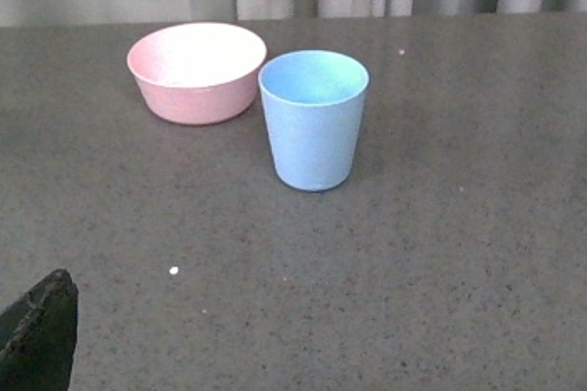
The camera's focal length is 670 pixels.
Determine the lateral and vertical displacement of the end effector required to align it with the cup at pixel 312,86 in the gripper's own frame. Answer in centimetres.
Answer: Right 0.3 centimetres, down 15.1 centimetres.
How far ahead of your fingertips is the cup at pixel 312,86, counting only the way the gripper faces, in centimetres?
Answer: 38.0 centimetres.
